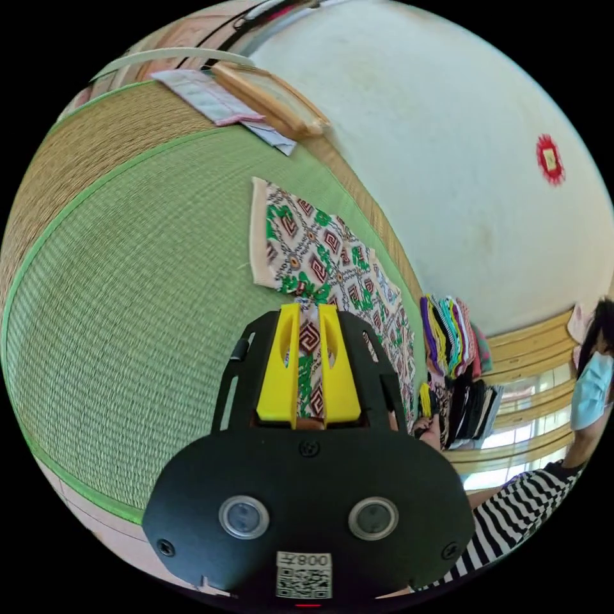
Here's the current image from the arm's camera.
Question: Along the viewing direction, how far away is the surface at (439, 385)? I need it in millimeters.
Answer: 959mm

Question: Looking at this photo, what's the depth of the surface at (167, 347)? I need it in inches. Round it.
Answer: 6in

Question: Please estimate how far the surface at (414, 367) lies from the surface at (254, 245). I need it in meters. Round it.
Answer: 0.84m

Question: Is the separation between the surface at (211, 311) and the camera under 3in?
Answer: no

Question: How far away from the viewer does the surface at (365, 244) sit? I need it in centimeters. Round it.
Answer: 59cm

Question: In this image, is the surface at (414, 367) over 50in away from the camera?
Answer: no

